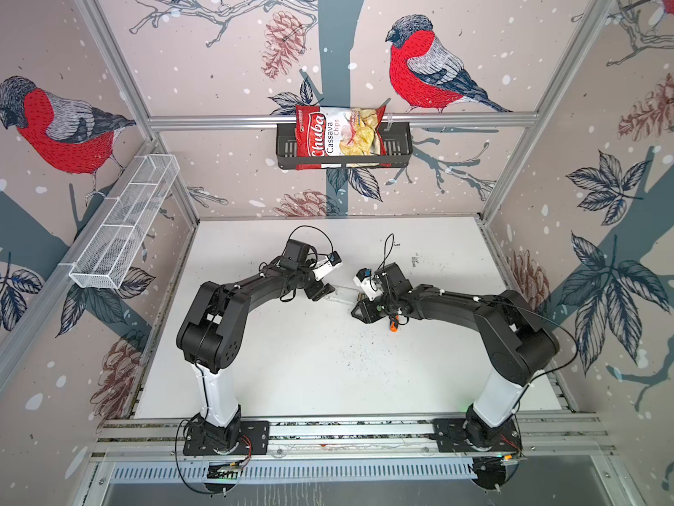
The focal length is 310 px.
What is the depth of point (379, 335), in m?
0.921
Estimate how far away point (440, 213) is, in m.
1.277
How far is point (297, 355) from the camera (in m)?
0.883
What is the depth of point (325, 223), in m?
1.273
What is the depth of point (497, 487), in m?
0.683
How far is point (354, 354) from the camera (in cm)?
88.1
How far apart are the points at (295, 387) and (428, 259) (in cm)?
62.4
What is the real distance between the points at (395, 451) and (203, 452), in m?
0.457
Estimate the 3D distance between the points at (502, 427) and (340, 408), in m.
0.370
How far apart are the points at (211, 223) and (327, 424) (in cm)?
86.4
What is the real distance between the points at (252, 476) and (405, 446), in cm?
36.4
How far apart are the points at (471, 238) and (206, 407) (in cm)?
104.3
